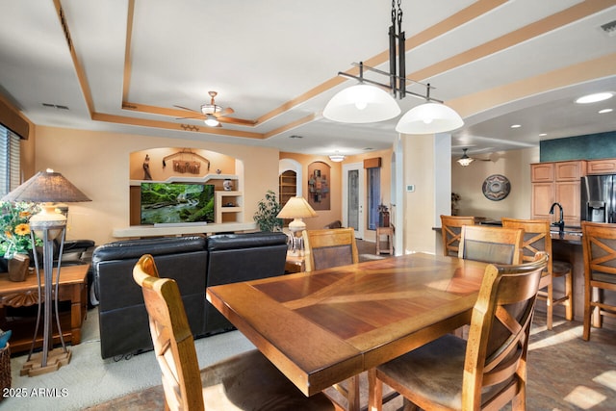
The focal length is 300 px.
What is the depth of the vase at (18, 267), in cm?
229.5
